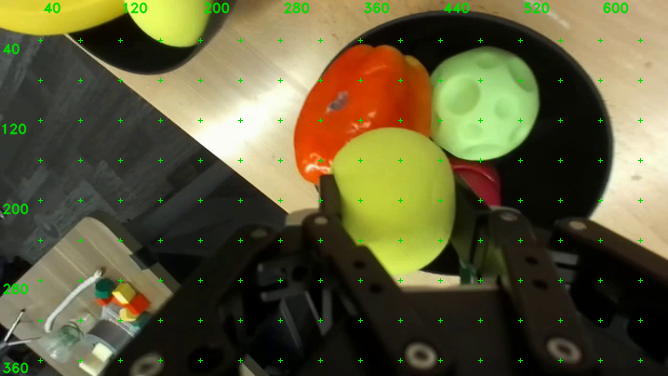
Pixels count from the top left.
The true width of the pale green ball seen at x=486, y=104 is 53 millimetres.
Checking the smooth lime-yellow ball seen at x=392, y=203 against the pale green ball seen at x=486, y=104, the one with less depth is the smooth lime-yellow ball.
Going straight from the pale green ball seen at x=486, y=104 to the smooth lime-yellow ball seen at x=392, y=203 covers 86 millimetres.
